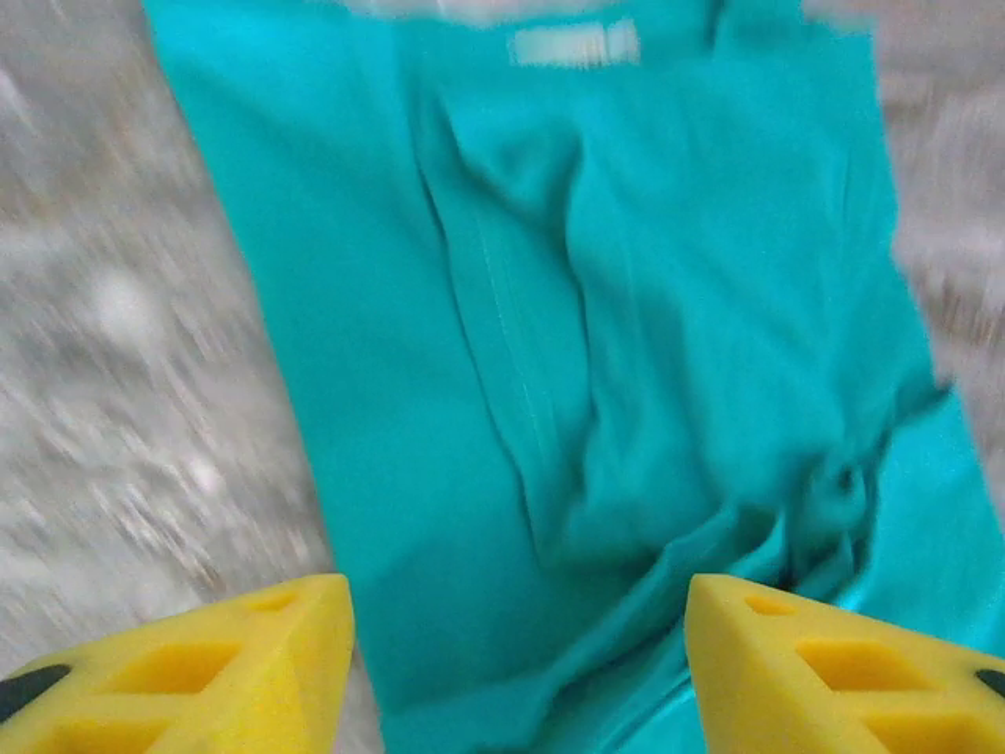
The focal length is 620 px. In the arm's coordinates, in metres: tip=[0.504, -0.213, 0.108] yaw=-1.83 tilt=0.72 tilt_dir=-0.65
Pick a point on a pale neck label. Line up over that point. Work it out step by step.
Pale neck label: pixel (573, 44)
Going straight down, the gripper lands at: (425, 565)
Gap right in the picture ≈ 0.045 m
Gap up in the picture ≈ 0.169 m
Picture right, in the arm's axes = (cos(yaw), sin(yaw)) = (cos(-1.83), sin(-1.83)) = (-0.256, -0.967)
Picture up, in the arm's axes = (-sin(yaw), cos(yaw)) = (0.967, -0.256)
Move = gap right · picture right + gap up · picture up = 0.045 · (-0.256, -0.967) + 0.169 · (0.967, -0.256) = (0.152, -0.087) m
Goal = tip + move = (0.504, -0.213) + (0.152, -0.087) = (0.656, -0.300) m
Distance to move = √(0.152² + (-0.087)²) = 0.175 m
Already lined up (within 0.02 m)? 0.175 ≥ 0.02, so no
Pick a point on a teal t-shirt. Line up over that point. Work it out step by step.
Teal t-shirt: pixel (628, 314)
Going straight down, the gripper lands at: (425, 565)
Gap right in the picture ≈ 0.060 m
Gap up in the picture ≈ 0.074 m
Picture right, in the arm's axes = (cos(yaw), sin(yaw)) = (cos(-1.83), sin(-1.83)) = (-0.256, -0.967)
Picture up, in the arm's axes = (-sin(yaw), cos(yaw)) = (0.967, -0.256)
Move = gap right · picture right + gap up · picture up = 0.060 · (-0.256, -0.967) + 0.074 · (0.967, -0.256) = (0.056, -0.077) m
Goal = tip + move = (0.504, -0.213) + (0.056, -0.077) = (0.560, -0.290) m
Distance to move = √(0.056² + (-0.077)²) = 0.095 m
Already lined up (within 0.02 m)? 0.095 ≥ 0.02, so no
